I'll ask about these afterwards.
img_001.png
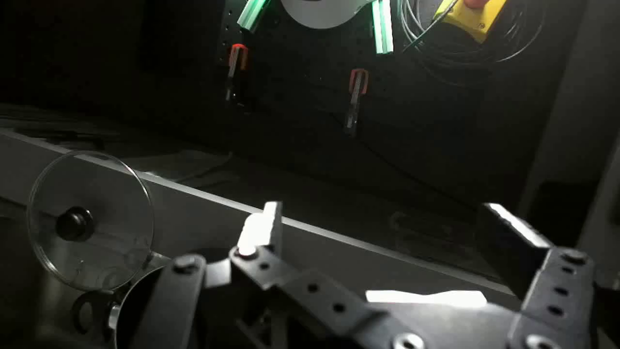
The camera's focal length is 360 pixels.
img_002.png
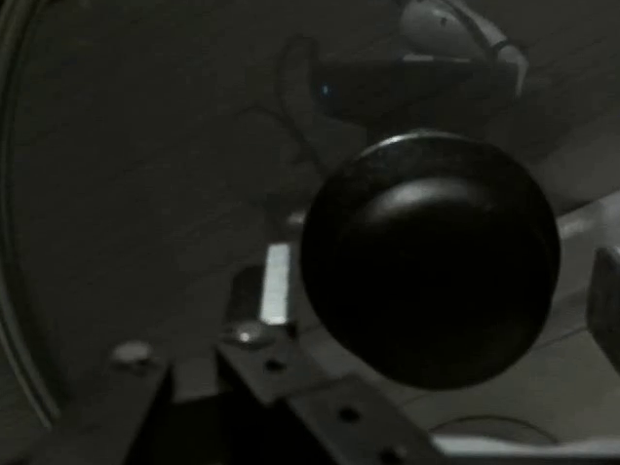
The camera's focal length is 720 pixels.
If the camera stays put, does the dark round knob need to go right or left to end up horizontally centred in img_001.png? right
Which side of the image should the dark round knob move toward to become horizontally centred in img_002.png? left
